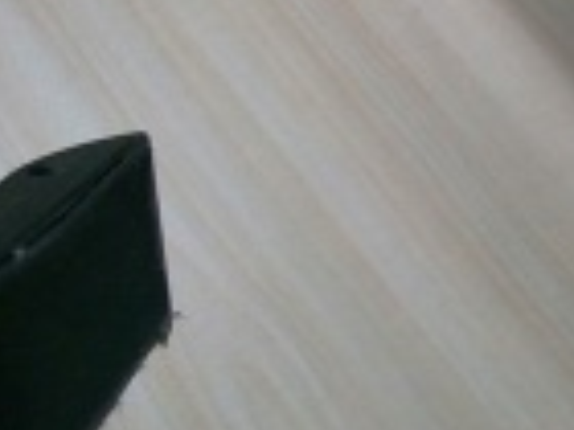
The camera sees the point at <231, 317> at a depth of 25.4 cm.
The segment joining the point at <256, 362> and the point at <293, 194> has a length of 4.5 cm.
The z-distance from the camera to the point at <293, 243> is 25.2 cm.
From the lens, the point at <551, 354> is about 23.1 cm away.
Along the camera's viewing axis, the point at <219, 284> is 25.6 cm out.
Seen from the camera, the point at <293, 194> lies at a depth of 25.5 cm.
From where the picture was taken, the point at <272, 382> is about 24.9 cm away.
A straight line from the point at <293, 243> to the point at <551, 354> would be 7.6 cm long.
